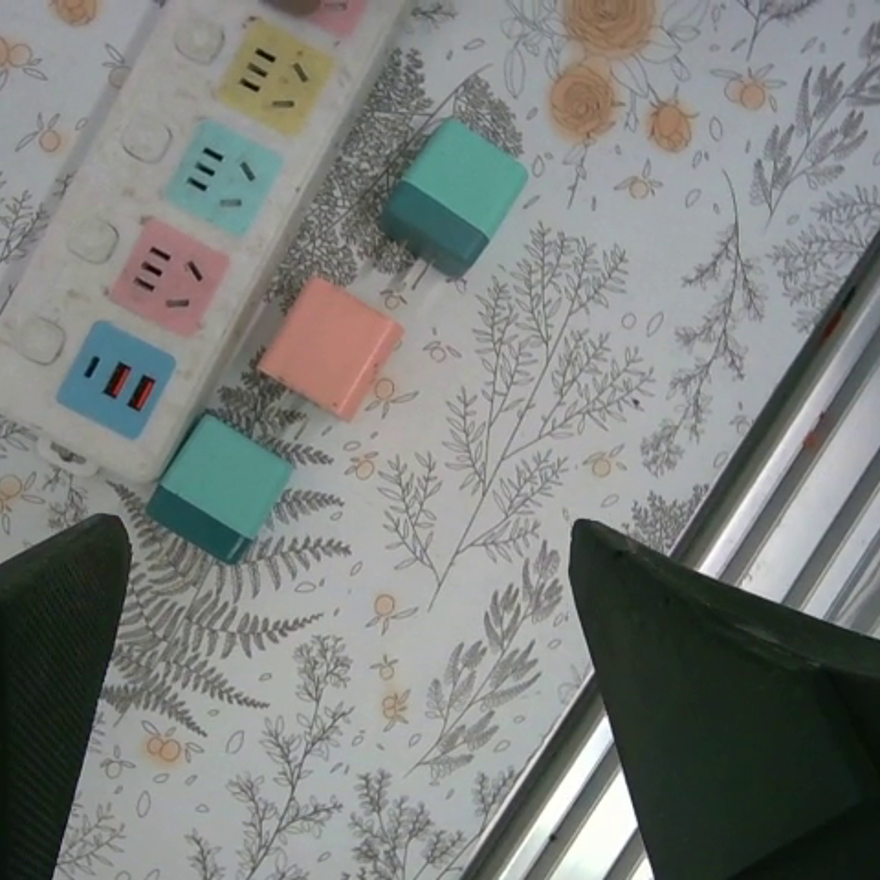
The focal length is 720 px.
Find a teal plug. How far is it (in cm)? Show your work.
Position in the image: (462, 184)
Opposite edges: (416, 253), (490, 142)
Size in the image = √((490 - 416)² + (253 - 142)²) = 133 px
True size ≈ 4.9 cm
Depth = focal length × true size / size in the image = 720 × 4.9 / 133 = 26.5 cm
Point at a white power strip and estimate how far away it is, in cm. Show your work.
Position in the image: (123, 319)
Opposite edges: (90, 153), (281, 255)
Size in the image = √((281 - 90)² + (255 - 153)²) = 217 px
True size ≈ 7.8 cm
Depth = focal length × true size / size in the image = 720 × 7.8 / 217 = 25.9 cm
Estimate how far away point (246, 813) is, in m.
0.29
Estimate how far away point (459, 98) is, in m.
0.30
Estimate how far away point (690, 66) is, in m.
0.30
